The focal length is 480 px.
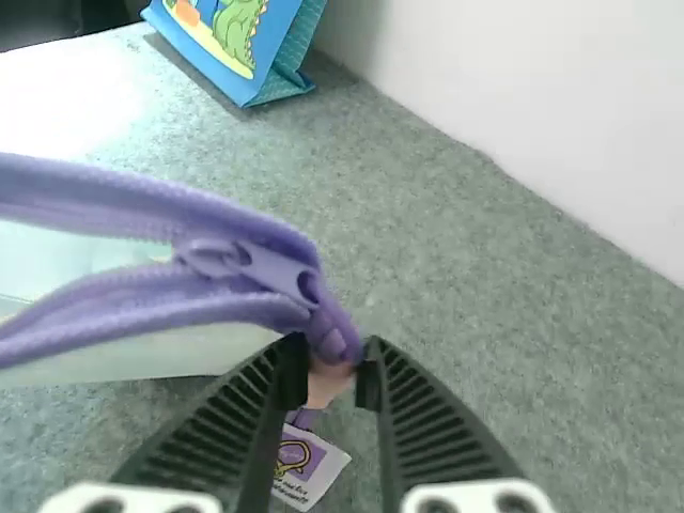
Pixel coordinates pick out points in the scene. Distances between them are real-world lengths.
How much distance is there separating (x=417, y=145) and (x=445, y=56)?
8.0 centimetres

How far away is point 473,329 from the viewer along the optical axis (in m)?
0.318

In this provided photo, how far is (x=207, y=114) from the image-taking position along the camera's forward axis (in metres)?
0.431

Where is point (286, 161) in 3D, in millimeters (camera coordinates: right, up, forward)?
(-55, 80, 403)

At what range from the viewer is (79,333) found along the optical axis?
99 mm

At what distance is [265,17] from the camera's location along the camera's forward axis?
1.382 ft

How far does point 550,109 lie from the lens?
15.03 inches

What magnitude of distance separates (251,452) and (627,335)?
322 millimetres

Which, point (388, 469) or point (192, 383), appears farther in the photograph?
point (192, 383)

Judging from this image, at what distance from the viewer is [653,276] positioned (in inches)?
14.59

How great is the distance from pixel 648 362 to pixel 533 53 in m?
0.239

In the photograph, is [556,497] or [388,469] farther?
[556,497]

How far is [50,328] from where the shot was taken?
0.100 m

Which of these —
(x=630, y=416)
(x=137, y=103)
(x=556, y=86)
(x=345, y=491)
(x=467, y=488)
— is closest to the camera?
(x=467, y=488)

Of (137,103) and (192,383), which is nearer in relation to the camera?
(192,383)

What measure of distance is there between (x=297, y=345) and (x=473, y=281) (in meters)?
0.247

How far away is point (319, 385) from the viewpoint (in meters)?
0.131

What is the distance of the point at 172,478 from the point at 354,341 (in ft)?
0.185

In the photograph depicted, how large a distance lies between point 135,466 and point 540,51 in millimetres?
389

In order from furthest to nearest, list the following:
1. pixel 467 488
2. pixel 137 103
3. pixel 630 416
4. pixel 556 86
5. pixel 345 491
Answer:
1. pixel 137 103
2. pixel 556 86
3. pixel 630 416
4. pixel 345 491
5. pixel 467 488

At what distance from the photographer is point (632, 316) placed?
1.121ft

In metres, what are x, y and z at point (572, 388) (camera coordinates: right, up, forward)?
(0.136, -0.081, 0.299)

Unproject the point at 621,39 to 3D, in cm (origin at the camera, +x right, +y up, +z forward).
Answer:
(18.1, 14.7, 32.5)
